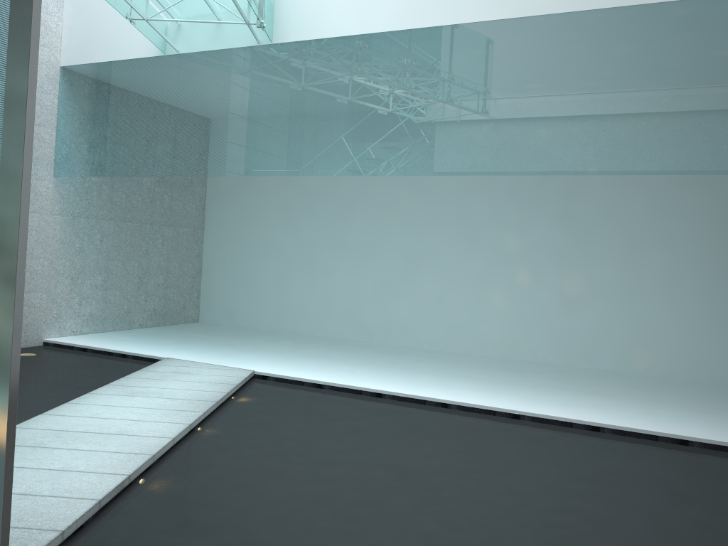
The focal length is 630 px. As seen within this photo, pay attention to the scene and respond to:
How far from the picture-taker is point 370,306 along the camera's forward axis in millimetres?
7175

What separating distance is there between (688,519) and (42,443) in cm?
290

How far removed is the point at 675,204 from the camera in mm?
5910

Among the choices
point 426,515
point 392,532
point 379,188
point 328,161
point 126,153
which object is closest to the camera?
point 392,532

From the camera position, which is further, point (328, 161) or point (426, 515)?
point (328, 161)

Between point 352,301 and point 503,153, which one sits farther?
point 352,301

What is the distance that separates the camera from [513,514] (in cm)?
259

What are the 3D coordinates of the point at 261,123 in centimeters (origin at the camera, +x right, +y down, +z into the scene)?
(-84, -104, 513)

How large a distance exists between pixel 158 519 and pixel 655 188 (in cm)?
531

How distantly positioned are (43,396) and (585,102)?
4.01 meters

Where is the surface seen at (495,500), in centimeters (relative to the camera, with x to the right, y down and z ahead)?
(57, 108, 274)

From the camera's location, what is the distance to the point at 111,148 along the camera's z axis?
5807mm

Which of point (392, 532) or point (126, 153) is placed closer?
point (392, 532)

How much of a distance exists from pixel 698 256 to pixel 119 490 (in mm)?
5312

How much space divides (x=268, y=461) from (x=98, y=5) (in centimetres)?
483

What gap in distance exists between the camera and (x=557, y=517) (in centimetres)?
258

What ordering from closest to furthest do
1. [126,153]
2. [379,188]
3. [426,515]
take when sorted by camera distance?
[426,515] → [126,153] → [379,188]

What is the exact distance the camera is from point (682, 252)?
588cm

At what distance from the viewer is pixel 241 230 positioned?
795 cm

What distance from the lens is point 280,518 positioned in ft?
7.96

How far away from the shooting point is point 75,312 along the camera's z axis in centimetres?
641

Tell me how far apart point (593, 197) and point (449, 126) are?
2.43 metres

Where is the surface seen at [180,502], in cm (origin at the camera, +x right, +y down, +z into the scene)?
(-74, 101, 253)
